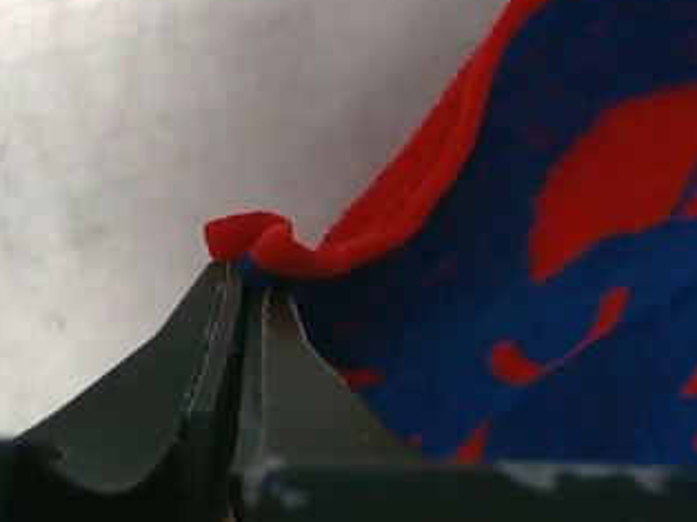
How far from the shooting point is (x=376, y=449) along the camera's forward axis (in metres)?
0.079

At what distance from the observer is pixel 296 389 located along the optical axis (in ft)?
0.304

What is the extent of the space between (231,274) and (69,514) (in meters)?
0.097

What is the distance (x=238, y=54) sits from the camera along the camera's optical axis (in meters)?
0.226

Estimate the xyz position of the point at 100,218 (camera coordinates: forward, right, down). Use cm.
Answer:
(23.4, -6.8, -1.2)

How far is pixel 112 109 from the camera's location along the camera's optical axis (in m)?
0.225

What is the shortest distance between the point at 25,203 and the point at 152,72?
50 mm

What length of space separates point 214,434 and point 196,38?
160mm

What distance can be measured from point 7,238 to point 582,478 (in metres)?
0.223

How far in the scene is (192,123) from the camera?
0.229 metres

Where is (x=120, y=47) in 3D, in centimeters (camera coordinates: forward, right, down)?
(22.1, -5.9, -5.6)

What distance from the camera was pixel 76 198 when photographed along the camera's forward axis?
0.231 metres

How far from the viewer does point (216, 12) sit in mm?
222

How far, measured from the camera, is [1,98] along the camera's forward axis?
0.722 feet

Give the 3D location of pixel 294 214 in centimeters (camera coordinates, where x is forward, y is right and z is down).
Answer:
(24.1, -1.5, -1.3)

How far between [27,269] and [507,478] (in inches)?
8.75

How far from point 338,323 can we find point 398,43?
0.319 feet

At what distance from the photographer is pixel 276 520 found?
0.032 m
